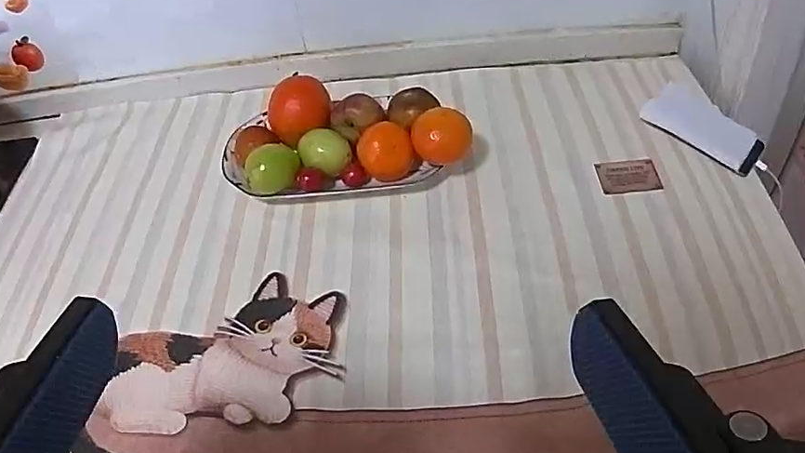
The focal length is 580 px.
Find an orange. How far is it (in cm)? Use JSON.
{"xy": [441, 133], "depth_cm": 59.5}
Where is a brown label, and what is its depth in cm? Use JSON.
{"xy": [616, 175], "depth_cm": 60.2}
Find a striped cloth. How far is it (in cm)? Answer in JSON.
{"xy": [467, 275], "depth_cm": 53.9}
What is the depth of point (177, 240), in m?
0.63
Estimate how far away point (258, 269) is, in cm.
58.4
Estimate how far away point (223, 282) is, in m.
0.58
